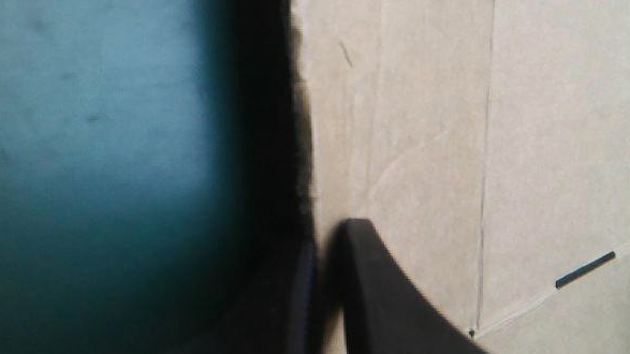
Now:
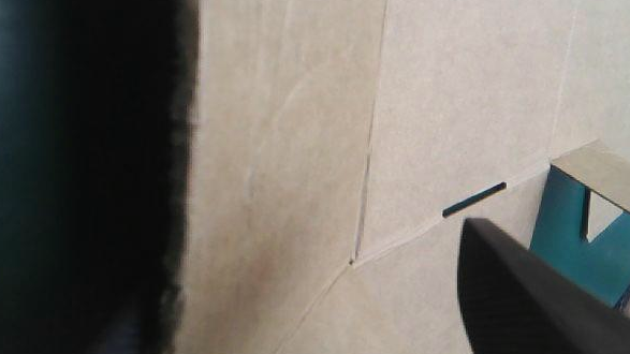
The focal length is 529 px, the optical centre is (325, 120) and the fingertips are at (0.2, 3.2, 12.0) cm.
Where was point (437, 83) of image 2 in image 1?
[539, 157]
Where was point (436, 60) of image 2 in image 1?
[537, 136]
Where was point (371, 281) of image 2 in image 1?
[493, 352]
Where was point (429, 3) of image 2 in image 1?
[526, 86]
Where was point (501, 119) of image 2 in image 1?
[604, 188]
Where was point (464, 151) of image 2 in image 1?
[571, 222]
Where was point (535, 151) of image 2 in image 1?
out of view
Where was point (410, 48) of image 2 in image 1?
[512, 128]
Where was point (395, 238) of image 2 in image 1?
[512, 309]
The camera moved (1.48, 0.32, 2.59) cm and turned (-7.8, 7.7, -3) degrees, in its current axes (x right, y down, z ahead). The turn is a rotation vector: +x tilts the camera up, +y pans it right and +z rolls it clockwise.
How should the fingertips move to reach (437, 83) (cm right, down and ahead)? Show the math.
Same point in image 1: (539, 157)
Lens distortion: small
With the camera's turn undone = (539, 157) rotated by (7.8, -7.7, 3) degrees = (460, 94)
Parallax in x = 460 − 437 = 23 px
Pixels from centre = 460 − 325 = 135 px
Depth = (focal length × move right − pixels from centre × move ahead) / parallax = (529 × 1.48 − 135 × 2.59) / 23 = (782.92 − 349.65) / 23 = 433.27 / 23 = 18.8 cm
Right of the camera = (x − centre x) × depth / focal length = (437 − 325) × 18.8 / 529 = 4.0 cm
Down from the camera = (y − centre y) × depth / focal length = (83 − 120) × 18.8 / 529 = -1.3 cm
From the fingertips = (right, down, depth) − fingertips = (4.0, -1.3, 18.8) − (0.2, 3.2, 12.0) = (3.8, -4.5, 6.8) cm
Would closing now pinch that exact spot? no
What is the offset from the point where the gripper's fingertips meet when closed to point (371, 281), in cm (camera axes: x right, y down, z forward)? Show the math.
Same point in image 1: (493, 352)
Lens distortion: small
With the camera's turn undone = (493, 352) rotated by (7.8, -7.7, 3) degrees = (402, 271)
Parallax in x = 402 − 371 = 31 px
Pixels from centre = 402 − 325 = 77 px
Depth = (focal length × move right − pixels from centre × move ahead) / parallax = (529 × 1.48 − 77 × 2.59) / 31 = (782.92 − 199.43) / 31 = 583.49 / 31 = 18.8 cm
Right of the camera = (x − centre x) × depth / focal length = (371 − 325) × 18.8 / 529 = 1.6 cm
Down from the camera = (y − centre y) × depth / focal length = (281 − 120) × 18.8 / 529 = 5.7 cm
From the fingertips = (right, down, depth) − fingertips = (1.6, 5.7, 18.8) − (0.2, 3.2, 12.0) = (1.4, 2.5, 6.8) cm
Would closing now pinch that exact spot? no
